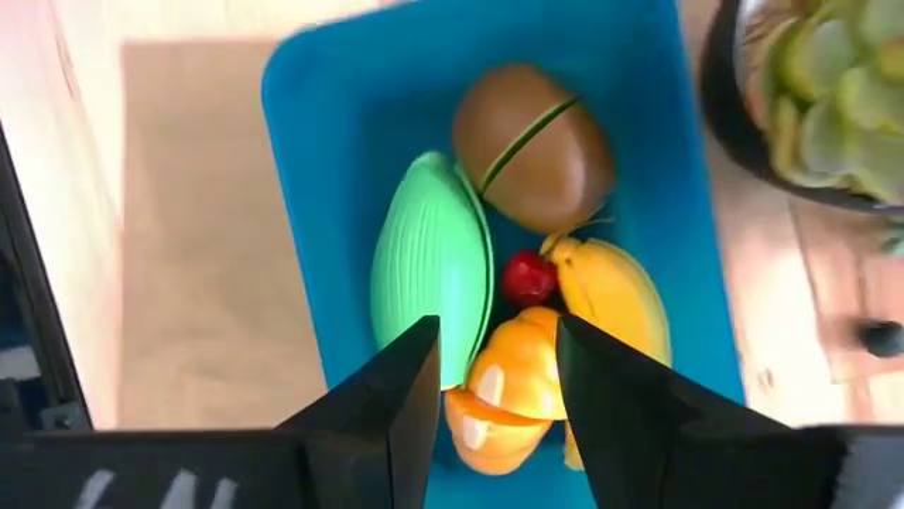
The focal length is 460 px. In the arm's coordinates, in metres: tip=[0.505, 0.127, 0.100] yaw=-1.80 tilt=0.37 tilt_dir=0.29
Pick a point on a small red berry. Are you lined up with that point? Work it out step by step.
Small red berry: at (526, 276)
Going straight down, the gripper lands at: (524, 293)
Offset right in the image ≈ 0.001 m
Offset up in the image ≈ 0.006 m
Image right, in the arm's axes = (cos(yaw), sin(yaw)) = (cos(-1.80), sin(-1.80)) = (-0.227, -0.974)
Image up, in the arm's axes = (-sin(yaw), cos(yaw)) = (0.974, -0.227)
Move = offset right × image right + offset up × image up = 0.001 × (-0.227, -0.974) + 0.006 × (0.974, -0.227) = (0.006, -0.002) m
Target = tip + move = (0.505, 0.127) + (0.006, -0.002) = (0.511, 0.125) m
Length of the move = √(0.006² + (-0.002)²) = 0.006 m
Lined up (within 0.02 m)? 0.006 < 0.02, so yes
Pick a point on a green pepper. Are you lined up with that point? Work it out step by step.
Green pepper: at (430, 270)
Going straight down, the gripper lands at: (524, 293)
Offset right in the image ≈ -0.032 m
Offset up in the image ≈ 0.010 m
Image right, in the arm's axes = (cos(yaw), sin(yaw)) = (cos(-1.80), sin(-1.80)) = (-0.227, -0.974)
Image up, in the arm's axes = (-sin(yaw), cos(yaw)) = (0.974, -0.227)
Move = offset right × image right + offset up × image up = -0.032 × (-0.227, -0.974) + 0.010 × (0.974, -0.227) = (0.017, 0.029) m
Target = tip + move = (0.505, 0.127) + (0.017, 0.029) = (0.522, 0.156) m
Length of the move = √(0.017² + 0.029²) = 0.034 m
Lined up (within 0.02 m)? 0.034 ≥ 0.02, so no
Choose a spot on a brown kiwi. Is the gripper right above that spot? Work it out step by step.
Brown kiwi: at (536, 142)
Going straight down, the gripper lands at: (524, 293)
Offset right in the image ≈ 0.005 m
Offset up in the image ≈ 0.054 m
Image right, in the arm's axes = (cos(yaw), sin(yaw)) = (cos(-1.80), sin(-1.80)) = (-0.227, -0.974)
Image up, in the arm's axes = (-sin(yaw), cos(yaw)) = (0.974, -0.227)
Move = offset right × image right + offset up × image up = 0.005 × (-0.227, -0.974) + 0.054 × (0.974, -0.227) = (0.051, -0.017) m
Target = tip + move = (0.505, 0.127) + (0.051, -0.017) = (0.556, 0.110) m
Length of the move = √(0.051² + (-0.017)²) = 0.054 m
Lined up (within 0.02 m)? 0.054 ≥ 0.02, so no
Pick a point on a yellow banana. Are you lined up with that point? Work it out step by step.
Yellow banana: at (613, 289)
Going straight down, the gripper lands at: (524, 293)
Offset right in the image ≈ 0.033 m
Offset up in the image ≈ 0.004 m
Image right, in the arm's axes = (cos(yaw), sin(yaw)) = (cos(-1.80), sin(-1.80)) = (-0.227, -0.974)
Image up, in the arm's axes = (-sin(yaw), cos(yaw)) = (0.974, -0.227)
Move = offset right × image right + offset up × image up = 0.033 × (-0.227, -0.974) + 0.004 × (0.974, -0.227) = (-0.004, -0.033) m
Target = tip + move = (0.505, 0.127) + (-0.004, -0.033) = (0.501, 0.094) m
Length of the move = √((-0.004)² + (-0.033)²) = 0.033 m
Lined up (within 0.02 m)? 0.033 ≥ 0.02, so no
